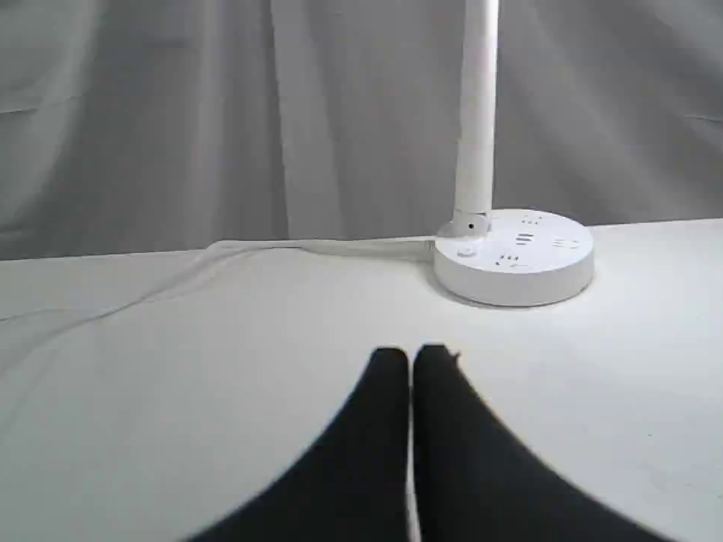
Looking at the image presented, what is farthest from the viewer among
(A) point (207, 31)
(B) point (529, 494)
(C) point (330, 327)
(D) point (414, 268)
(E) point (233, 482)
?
(A) point (207, 31)

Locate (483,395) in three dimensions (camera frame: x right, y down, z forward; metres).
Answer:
(0.083, 0.084, 0.462)

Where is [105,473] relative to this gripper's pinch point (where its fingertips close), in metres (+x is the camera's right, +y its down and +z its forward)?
(-0.163, 0.100, 0.307)

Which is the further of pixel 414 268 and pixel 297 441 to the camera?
pixel 414 268

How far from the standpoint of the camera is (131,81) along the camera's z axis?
138.4 cm

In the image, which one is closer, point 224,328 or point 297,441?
point 297,441

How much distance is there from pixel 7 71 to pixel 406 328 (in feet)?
4.052

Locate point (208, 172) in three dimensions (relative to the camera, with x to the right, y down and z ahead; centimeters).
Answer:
(-31.9, -20.6, 142.8)

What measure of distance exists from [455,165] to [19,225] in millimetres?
956

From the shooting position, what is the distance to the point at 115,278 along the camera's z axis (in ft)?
2.216

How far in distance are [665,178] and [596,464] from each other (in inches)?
50.07

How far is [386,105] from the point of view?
4.432 ft

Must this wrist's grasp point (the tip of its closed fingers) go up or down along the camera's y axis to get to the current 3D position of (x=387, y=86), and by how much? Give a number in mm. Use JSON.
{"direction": "up", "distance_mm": 393}

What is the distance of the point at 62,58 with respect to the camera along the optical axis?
1388 mm

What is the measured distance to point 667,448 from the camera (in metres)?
0.402

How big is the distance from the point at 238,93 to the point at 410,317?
3.080 ft

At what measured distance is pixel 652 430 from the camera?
1.369ft

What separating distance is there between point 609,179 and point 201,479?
1.307 metres

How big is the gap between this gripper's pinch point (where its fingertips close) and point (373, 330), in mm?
426

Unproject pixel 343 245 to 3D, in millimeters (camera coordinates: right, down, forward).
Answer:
(-18, -27, 703)

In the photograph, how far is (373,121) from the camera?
4.467 feet

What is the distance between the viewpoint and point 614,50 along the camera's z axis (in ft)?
4.598

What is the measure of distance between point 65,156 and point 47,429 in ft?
3.673

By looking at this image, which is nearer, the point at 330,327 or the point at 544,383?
the point at 544,383

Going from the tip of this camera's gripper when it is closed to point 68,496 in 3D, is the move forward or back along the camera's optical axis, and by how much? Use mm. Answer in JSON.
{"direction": "forward", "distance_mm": 293}

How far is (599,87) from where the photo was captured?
1.430 m

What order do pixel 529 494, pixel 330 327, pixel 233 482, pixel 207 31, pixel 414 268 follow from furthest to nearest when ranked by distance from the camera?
pixel 207 31
pixel 414 268
pixel 330 327
pixel 233 482
pixel 529 494
